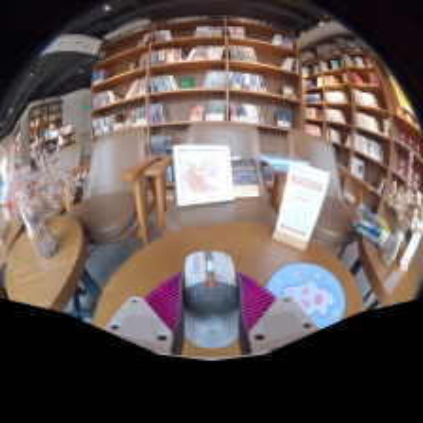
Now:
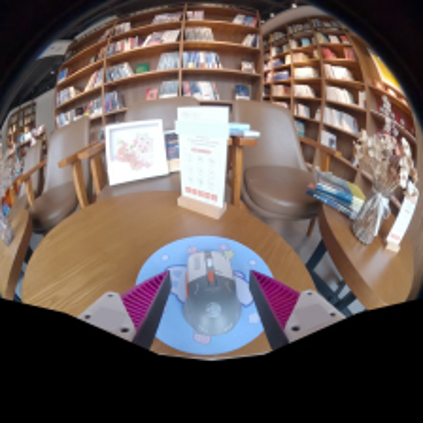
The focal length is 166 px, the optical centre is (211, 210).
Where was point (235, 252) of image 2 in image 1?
[320, 274]
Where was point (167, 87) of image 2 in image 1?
[214, 106]
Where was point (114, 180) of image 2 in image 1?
[182, 201]
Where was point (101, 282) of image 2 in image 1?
hidden
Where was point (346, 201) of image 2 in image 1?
[377, 233]
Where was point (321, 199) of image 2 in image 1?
[362, 233]
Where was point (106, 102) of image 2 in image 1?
[151, 114]
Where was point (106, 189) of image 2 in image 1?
[173, 209]
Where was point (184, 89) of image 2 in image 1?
[231, 110]
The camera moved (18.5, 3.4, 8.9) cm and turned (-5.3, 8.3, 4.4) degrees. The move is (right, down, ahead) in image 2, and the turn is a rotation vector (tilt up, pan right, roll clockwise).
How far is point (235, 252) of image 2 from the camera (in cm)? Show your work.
In image 1: (320, 274)
Lens distortion: too large to triangulate
Depth by eye ≈ 26.7 cm
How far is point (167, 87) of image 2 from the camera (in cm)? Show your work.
In image 1: (214, 106)
Lens distortion: too large to triangulate
Depth by eye ≈ 128.3 cm
